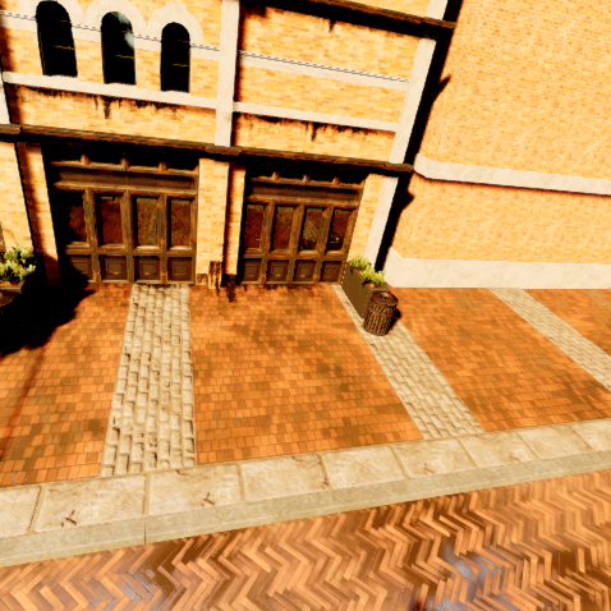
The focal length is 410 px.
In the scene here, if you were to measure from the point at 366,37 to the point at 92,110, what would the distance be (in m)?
5.47

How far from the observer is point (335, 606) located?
492 centimetres

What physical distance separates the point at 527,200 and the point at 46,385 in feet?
39.5

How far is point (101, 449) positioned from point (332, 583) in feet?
11.8

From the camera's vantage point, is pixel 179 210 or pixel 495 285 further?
pixel 495 285

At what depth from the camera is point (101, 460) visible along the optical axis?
18.8 feet

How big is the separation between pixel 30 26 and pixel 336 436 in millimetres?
8473

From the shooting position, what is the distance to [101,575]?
15.6 ft

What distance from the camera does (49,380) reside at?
22.2 ft

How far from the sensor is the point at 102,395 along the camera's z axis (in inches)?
264

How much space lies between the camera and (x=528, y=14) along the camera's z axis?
335 inches

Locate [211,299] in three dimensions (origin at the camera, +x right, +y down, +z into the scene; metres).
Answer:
(-2.22, -0.16, 9.56)

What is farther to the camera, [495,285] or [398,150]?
[495,285]

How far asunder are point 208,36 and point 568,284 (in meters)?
12.7

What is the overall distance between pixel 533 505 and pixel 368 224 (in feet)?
21.8

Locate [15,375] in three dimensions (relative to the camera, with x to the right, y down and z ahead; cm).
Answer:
(-482, 114, 675)

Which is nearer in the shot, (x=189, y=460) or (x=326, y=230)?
(x=189, y=460)

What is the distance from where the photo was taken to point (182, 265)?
9794mm

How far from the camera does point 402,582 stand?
207 inches

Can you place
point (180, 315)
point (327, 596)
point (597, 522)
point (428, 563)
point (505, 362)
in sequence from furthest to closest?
1. point (505, 362)
2. point (180, 315)
3. point (597, 522)
4. point (428, 563)
5. point (327, 596)

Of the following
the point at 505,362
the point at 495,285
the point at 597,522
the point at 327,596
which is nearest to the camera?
the point at 327,596

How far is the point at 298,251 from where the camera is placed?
410 inches

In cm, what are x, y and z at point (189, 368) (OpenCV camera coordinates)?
(-213, 114, 753)
